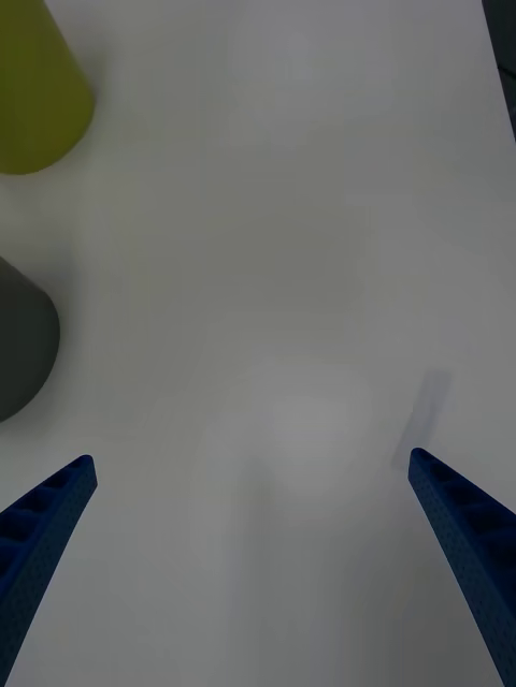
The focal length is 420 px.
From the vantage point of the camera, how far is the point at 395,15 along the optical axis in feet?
1.492

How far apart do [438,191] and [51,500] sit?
0.391 meters

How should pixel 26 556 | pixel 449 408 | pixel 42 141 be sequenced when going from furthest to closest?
pixel 42 141, pixel 449 408, pixel 26 556

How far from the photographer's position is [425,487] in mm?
140

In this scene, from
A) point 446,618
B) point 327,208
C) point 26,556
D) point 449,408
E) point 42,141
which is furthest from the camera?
point 42,141

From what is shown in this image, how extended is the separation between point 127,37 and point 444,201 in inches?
17.63

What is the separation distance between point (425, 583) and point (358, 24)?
54.5 centimetres

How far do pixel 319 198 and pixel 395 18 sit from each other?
23.5 centimetres

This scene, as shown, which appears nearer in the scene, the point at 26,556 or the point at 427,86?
the point at 26,556

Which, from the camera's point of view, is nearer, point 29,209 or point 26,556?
point 26,556

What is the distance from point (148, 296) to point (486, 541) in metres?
0.359

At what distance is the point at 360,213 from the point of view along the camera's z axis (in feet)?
1.290

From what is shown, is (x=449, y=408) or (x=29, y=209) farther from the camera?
(x=29, y=209)

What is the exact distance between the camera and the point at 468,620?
275 mm

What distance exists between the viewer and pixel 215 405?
0.363m

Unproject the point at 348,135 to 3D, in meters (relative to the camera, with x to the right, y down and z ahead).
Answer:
(0.093, -0.211, 0.421)

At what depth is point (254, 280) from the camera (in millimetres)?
393

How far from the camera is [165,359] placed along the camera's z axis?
387 millimetres

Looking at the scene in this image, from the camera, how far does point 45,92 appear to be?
1.413 feet

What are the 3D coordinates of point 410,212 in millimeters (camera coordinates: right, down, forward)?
(140, -122, 383)

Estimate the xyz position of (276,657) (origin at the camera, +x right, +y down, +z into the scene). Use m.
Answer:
(0.014, 0.215, 0.289)

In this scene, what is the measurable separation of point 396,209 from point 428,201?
29 mm

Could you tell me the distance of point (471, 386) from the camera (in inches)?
12.78
